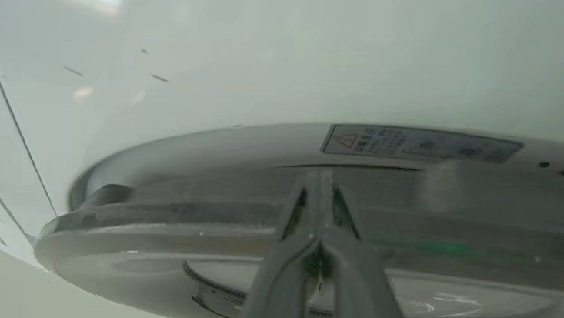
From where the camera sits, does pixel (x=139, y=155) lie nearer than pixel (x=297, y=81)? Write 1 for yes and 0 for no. 0
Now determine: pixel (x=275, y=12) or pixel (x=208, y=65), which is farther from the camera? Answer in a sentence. It's pixel (x=208, y=65).
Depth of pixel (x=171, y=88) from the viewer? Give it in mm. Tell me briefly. Estimated at 133 mm.
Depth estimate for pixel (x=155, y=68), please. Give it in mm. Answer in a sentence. It's about 125 mm away.
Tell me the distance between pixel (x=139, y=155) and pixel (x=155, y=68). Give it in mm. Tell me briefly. roughly 61 mm
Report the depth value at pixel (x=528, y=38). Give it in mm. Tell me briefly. Roughly 94 mm.
